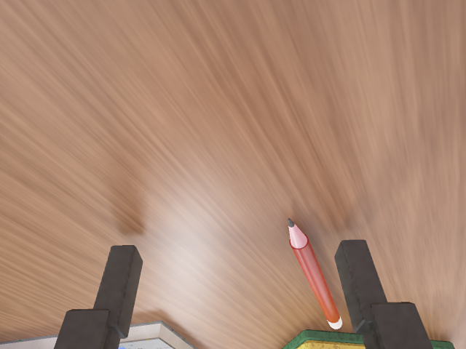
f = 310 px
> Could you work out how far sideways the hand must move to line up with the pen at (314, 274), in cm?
Just about 3.2 cm right.
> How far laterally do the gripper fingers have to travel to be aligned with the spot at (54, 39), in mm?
For the spot at (54, 39): 41 mm left.
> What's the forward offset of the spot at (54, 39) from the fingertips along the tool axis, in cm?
Estimated 0.8 cm.
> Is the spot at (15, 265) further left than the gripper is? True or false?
True.
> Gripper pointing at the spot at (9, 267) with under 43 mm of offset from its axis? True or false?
False.
